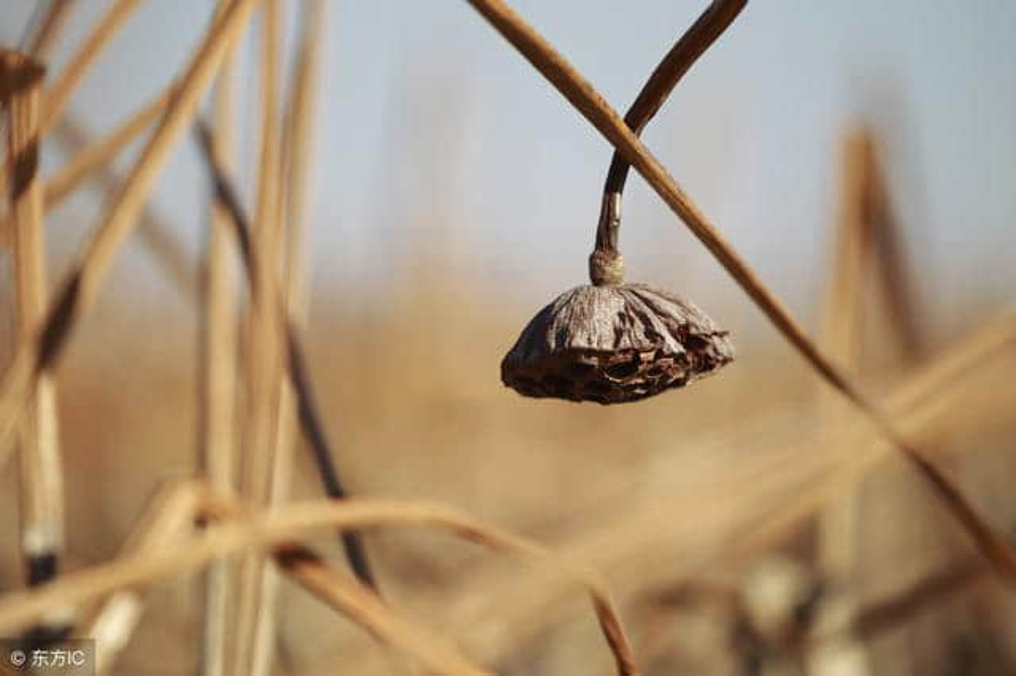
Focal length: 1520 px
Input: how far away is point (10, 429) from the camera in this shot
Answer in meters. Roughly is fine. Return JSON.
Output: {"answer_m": 0.69}
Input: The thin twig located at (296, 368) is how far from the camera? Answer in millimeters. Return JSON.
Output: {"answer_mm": 780}
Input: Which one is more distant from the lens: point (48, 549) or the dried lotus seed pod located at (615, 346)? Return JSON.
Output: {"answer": "point (48, 549)"}
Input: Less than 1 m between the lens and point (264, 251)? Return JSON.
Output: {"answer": true}
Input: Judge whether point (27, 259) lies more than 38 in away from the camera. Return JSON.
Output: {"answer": false}
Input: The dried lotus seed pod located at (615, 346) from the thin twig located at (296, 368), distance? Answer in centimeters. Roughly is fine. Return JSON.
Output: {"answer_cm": 28}
